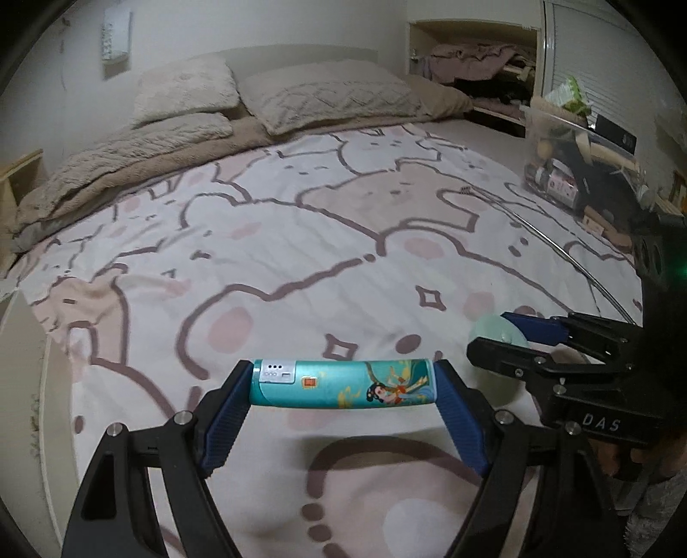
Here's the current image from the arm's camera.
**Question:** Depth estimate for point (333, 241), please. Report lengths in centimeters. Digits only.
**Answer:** 30.3

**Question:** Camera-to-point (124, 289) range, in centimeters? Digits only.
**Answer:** 25.6

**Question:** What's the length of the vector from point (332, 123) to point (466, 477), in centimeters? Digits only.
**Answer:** 92.9

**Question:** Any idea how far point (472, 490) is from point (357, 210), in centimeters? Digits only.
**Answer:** 34.7

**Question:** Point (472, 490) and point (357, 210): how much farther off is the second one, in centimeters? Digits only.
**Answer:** 24.7

